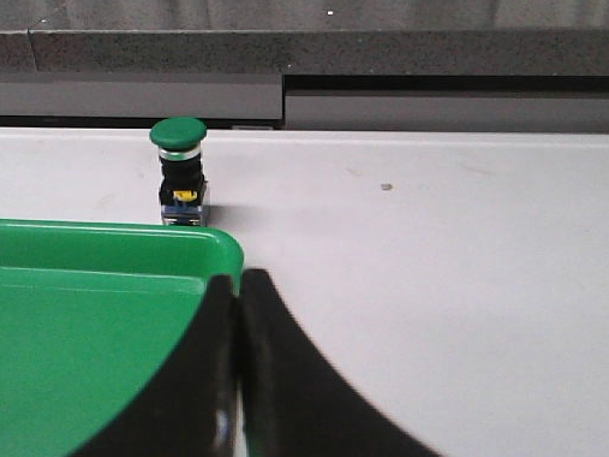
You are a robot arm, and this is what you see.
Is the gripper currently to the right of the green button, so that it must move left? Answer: Yes.
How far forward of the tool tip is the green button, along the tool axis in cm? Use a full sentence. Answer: The remaining forward travel before the fingers are even with the green button is 27.2 cm.
